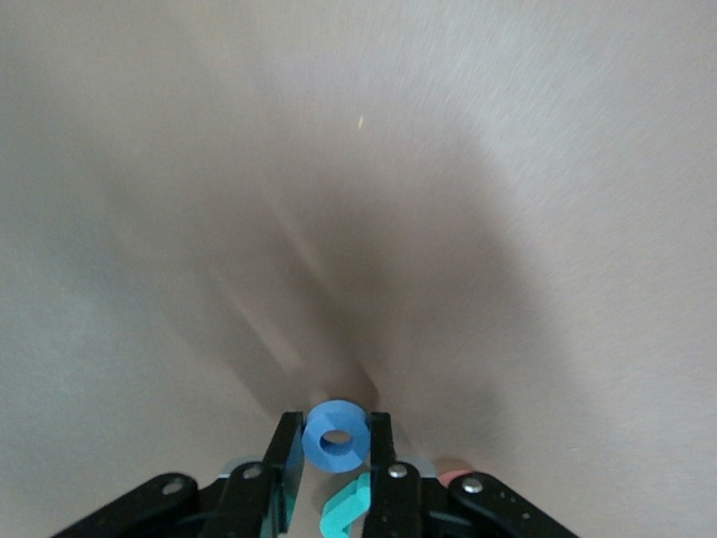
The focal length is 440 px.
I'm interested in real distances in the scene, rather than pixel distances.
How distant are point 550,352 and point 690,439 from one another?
0.060m

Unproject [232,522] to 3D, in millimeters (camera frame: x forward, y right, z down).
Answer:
(90, -27, 52)

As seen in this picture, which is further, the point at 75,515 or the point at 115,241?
the point at 75,515

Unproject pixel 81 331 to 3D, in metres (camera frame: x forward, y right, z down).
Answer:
(0.167, -0.109, 0.022)

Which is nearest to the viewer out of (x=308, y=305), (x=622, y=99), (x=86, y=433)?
(x=622, y=99)

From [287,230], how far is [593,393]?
120 mm

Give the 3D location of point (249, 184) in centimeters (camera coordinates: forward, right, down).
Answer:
(14.4, -3.7, -3.0)

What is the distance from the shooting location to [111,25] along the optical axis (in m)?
0.135

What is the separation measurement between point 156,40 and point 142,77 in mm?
12

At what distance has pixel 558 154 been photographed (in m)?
0.131

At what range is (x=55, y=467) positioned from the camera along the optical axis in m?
0.188

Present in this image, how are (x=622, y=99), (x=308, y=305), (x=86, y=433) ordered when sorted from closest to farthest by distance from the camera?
1. (x=622, y=99)
2. (x=308, y=305)
3. (x=86, y=433)

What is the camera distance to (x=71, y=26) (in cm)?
13.7

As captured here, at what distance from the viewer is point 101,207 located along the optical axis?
152 mm

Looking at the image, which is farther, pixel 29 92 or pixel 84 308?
pixel 84 308

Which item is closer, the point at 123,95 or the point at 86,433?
the point at 123,95

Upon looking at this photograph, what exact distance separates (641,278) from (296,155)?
118 millimetres

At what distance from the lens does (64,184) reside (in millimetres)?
152

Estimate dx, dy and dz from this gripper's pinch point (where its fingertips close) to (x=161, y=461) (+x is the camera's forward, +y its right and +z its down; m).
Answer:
(0.016, -0.073, 0.016)

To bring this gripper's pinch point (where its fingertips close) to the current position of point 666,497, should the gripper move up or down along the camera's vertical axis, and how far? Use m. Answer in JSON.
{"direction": "down", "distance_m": 0.020}

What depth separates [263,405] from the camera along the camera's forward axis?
167mm

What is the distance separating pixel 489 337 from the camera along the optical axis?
14.9 cm

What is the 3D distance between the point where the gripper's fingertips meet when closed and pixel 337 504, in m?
0.028

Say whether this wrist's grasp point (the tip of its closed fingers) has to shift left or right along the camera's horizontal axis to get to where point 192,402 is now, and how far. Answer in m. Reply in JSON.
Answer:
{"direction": "left", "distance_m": 0.057}

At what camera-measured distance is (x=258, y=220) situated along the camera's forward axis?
147mm

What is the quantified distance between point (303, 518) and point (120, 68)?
0.182 metres

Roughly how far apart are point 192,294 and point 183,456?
0.072 meters
